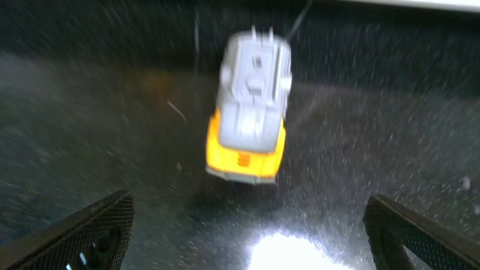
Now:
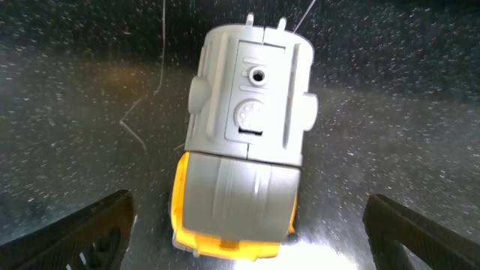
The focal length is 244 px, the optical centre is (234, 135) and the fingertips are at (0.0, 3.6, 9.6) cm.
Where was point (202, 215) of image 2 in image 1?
[228, 137]
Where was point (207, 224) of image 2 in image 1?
[232, 141]
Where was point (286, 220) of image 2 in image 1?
[274, 138]
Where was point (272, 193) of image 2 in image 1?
[266, 123]
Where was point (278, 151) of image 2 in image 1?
[269, 101]
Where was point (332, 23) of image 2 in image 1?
[311, 35]
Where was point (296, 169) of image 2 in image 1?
[280, 111]
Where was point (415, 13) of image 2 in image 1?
[369, 28]
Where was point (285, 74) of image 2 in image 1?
[273, 61]
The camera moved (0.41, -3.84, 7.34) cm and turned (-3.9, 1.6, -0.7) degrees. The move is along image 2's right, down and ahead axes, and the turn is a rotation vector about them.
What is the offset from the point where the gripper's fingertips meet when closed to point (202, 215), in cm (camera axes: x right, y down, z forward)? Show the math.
Match in image 1: (228, 137)
Lens distortion: small
Without the rotation = (228, 137) rotated by (3.9, -1.6, 0.7) degrees = (221, 120)
Shift in y = 120 − 215 = -95 px
Pixels from centre = 120 − 135 = -15 px
Depth = (focal length × move down − pixels from centre × move ahead) / shift = (244 × (-3.84) − (-15) × 7.34) / (-95) = (-936.96 − (-110.1)) / (-95) = -826.86 / (-95) = 8.7 cm
Right of the camera = (x − centre x) × depth / focal length = (202 − 234) × 8.7 / 244 = -1.1 cm
Down from the camera = (y − centre y) × depth / focal length = (215 − 135) × 8.7 / 244 = 2.9 cm
From the fingertips = (right, down, depth) − fingertips = (-1.1, 2.9, 8.7) − (0.0, 3.6, 9.6) = (-1.1, -0.7, -0.9) cm
Between the fingers? maybe
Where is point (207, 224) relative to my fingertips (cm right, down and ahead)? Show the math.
Match in image 1: (232, 141)
Lens distortion: small
Without the rotation = (232, 141) rotated by (3.9, -1.6, 0.7) degrees = (225, 124)
Shift in y = 124 − 224 = -100 px
Pixels from centre = 124 − 135 = -11 px
Depth = (focal length × move down − pixels from centre × move ahead) / shift = (244 × (-3.84) − (-11) × 7.34) / (-100) = (-936.96 − (-80.74)) / (-100) = -856.22 / (-100) = 8.6 cm
Right of the camera = (x − centre x) × depth / focal length = (207 − 234) × 8.6 / 244 = -1.0 cm
Down from the camera = (y − centre y) × depth / focal length = (224 − 135) × 8.6 / 244 = 3.1 cm
From the fingertips = (right, down, depth) − fingertips = (-1.0, 3.1, 8.6) − (0.0, 3.6, 9.6) = (-1.0, -0.5, -1.0) cm
Between the fingers? yes
